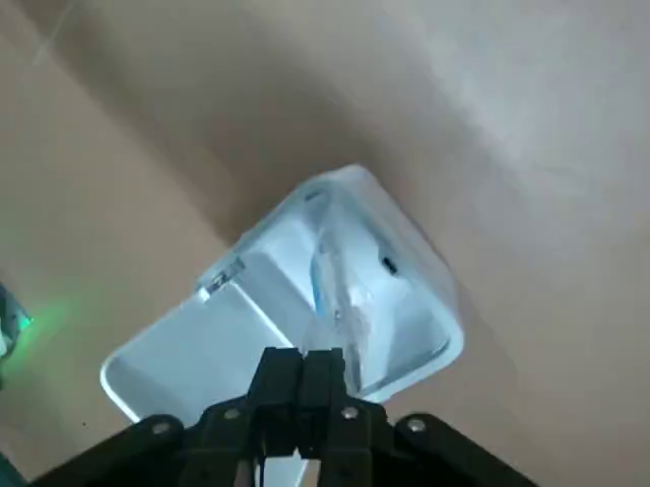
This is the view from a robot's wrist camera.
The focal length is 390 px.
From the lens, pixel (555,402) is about 36.5 cm away.
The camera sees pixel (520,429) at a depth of 38.2 cm.
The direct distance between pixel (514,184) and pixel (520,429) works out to 24.2 cm.
